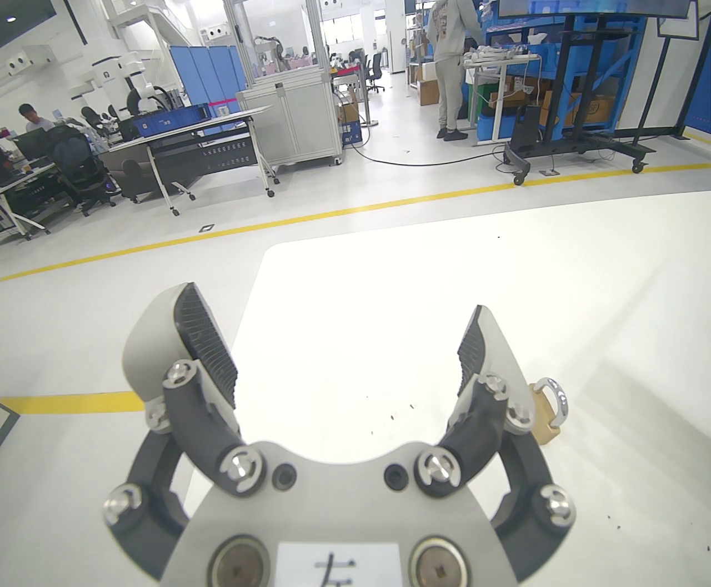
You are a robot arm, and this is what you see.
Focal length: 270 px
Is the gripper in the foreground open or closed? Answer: The gripper is open.
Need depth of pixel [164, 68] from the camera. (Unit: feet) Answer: 21.4 feet
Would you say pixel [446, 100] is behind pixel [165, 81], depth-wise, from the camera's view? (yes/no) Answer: No
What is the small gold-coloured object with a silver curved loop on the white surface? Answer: It is a padlock.
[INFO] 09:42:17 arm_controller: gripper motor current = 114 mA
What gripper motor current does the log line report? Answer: 114 mA
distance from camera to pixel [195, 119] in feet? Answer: 7.1 feet
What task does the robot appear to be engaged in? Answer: Possibly preparing to pick up a padlock.
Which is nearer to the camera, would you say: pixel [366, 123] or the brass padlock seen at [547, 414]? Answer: The brass padlock seen at [547, 414]
